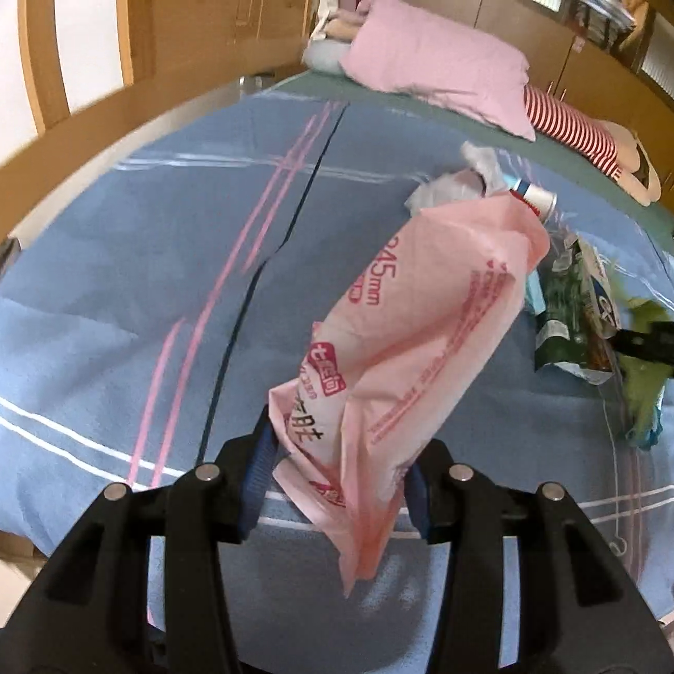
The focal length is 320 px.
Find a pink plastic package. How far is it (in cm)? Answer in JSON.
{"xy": [413, 332], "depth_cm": 9.2}
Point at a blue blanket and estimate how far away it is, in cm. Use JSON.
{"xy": [139, 270], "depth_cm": 20.3}
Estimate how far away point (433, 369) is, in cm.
9.1
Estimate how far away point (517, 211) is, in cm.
8.6
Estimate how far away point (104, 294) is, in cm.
18.8
